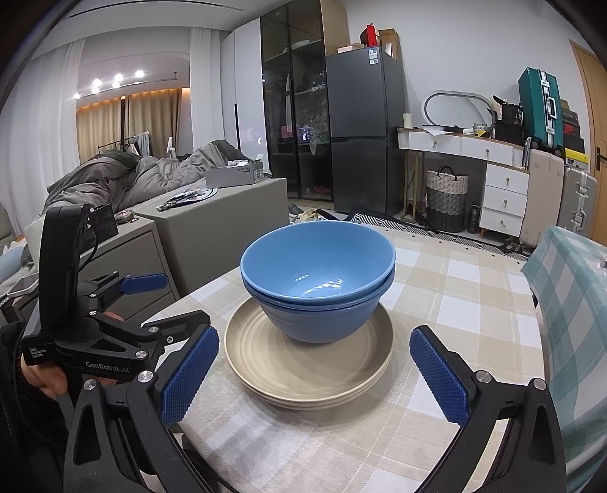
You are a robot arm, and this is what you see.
1. Can you tell how much farther the camera is from the spot at (233, 109) than from the checked tablecloth at (455, 303)? (Unit: cm) Leave out the unit.
188
2. Can you tell how much farther the camera is from the spot at (248, 126) than from the spot at (361, 66)? (Unit: cm) Leave out the unit.
94
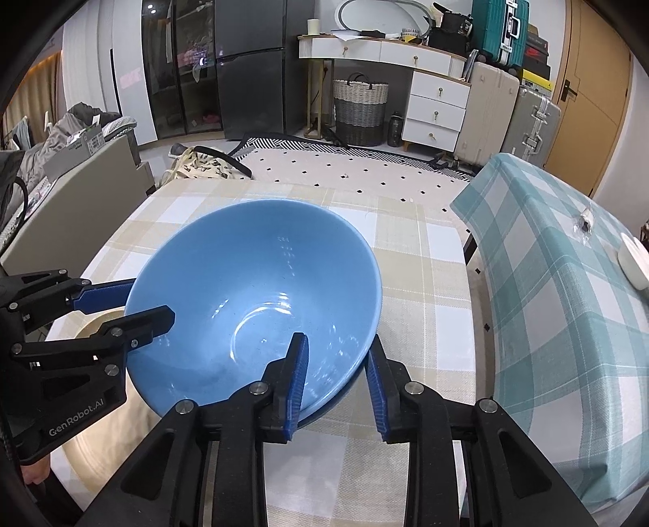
3. Can you tell how much farther the camera is from the spot at (334, 126) than from the large blue bowl at (252, 292)? (Unit: cm) Leave out the unit.
134
4. Can you tell how much farther the camera is from the spot at (379, 113) than from the spot at (217, 236)? (Unit: cm) Leave out the unit.
109
